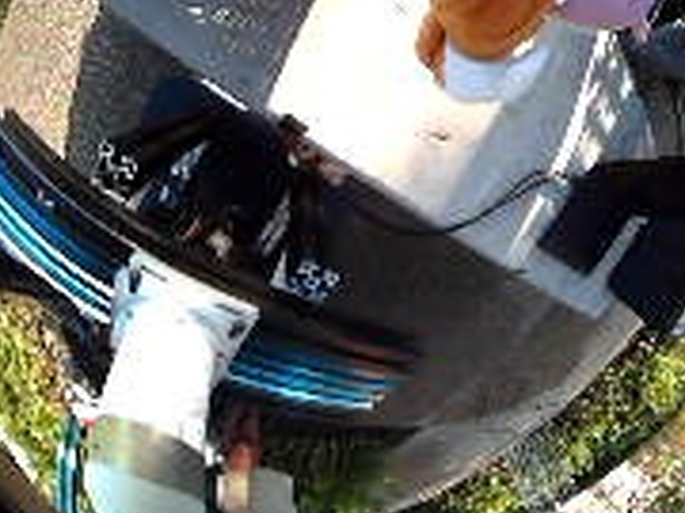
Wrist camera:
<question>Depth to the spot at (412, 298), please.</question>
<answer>128 cm</answer>
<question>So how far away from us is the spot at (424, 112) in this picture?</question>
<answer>38 cm</answer>
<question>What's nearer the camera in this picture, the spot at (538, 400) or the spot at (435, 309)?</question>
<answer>The spot at (435, 309)</answer>
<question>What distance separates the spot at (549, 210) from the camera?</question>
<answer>53 cm</answer>
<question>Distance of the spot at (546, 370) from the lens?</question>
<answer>213 cm</answer>
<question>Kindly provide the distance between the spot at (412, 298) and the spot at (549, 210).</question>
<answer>81 cm</answer>
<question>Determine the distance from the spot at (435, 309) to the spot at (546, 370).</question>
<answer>170 cm</answer>
